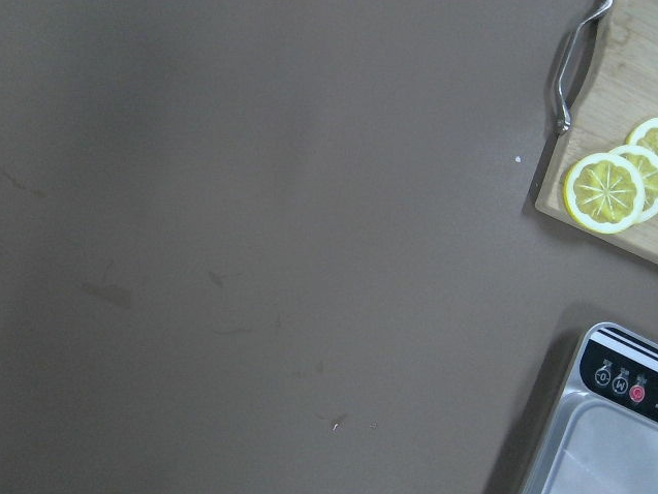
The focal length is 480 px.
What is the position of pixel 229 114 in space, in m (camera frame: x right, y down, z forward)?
(-0.070, -0.094, 0.341)

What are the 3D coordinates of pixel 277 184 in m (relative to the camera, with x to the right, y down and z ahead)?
(-0.037, -0.044, 0.341)

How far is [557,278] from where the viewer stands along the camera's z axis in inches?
14.24

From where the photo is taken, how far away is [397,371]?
34.2 centimetres

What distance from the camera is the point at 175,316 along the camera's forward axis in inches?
12.87

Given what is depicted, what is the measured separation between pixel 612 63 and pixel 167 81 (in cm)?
32.7

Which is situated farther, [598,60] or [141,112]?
[598,60]

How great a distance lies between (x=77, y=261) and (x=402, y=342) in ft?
0.753

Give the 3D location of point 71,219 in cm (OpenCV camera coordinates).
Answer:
(-17.3, -1.8, 32.3)

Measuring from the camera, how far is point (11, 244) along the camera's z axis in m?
0.318

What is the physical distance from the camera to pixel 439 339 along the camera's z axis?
34.8 centimetres

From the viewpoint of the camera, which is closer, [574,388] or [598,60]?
[574,388]

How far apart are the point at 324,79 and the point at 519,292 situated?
0.213 meters

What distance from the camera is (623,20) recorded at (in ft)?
1.196

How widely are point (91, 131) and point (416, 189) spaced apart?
0.231m

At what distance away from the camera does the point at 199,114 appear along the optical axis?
0.338m

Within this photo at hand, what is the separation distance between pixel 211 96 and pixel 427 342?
233 millimetres

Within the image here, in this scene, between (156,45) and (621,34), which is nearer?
(156,45)

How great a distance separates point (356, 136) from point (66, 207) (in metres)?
0.206

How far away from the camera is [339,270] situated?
0.342 metres

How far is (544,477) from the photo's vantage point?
31.4cm
